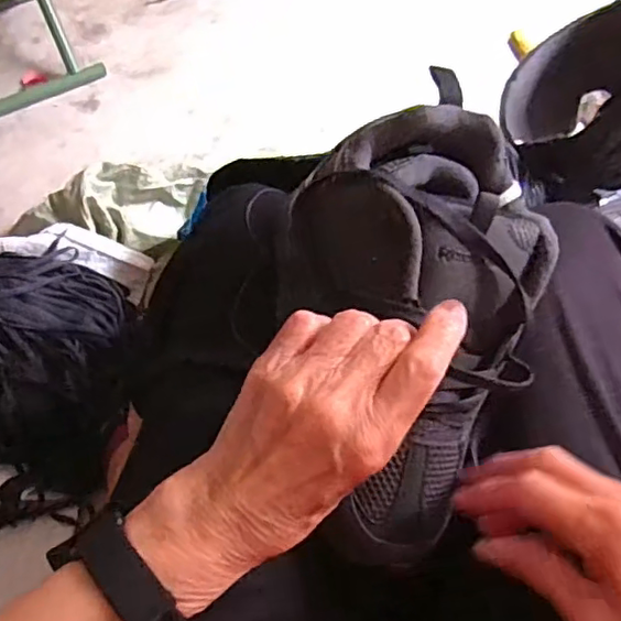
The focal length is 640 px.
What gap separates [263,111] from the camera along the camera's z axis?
3.715ft

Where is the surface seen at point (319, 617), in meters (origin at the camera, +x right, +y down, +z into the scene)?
(0.005, 0.172, 0.348)

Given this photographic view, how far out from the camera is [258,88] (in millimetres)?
1161

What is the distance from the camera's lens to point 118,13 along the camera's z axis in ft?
4.039

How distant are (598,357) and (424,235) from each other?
0.138 metres

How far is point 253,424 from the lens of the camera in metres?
0.277

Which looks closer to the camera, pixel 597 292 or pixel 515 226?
pixel 515 226

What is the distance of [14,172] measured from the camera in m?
1.035

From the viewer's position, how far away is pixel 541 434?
37.4cm

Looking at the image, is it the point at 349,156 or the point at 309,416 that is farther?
the point at 349,156

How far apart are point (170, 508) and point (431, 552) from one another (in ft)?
0.514

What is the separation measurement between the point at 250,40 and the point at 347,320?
1060 millimetres

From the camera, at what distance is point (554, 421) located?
0.374m

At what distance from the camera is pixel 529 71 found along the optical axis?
587 mm

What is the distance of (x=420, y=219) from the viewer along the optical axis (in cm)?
31.9

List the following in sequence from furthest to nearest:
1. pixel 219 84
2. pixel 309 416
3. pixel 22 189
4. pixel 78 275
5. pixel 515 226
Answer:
1. pixel 219 84
2. pixel 22 189
3. pixel 78 275
4. pixel 515 226
5. pixel 309 416

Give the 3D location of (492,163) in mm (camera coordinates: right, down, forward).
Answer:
(98, -79, 367)

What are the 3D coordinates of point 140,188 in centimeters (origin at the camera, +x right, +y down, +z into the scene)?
(-24.2, -16.9, 89.8)

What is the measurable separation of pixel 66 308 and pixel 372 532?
1.918 ft

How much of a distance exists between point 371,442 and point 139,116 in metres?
0.976

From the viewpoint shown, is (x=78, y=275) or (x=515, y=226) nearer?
(x=515, y=226)

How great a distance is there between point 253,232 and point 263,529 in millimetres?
200

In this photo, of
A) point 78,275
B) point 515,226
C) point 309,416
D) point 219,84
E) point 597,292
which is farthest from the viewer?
point 219,84
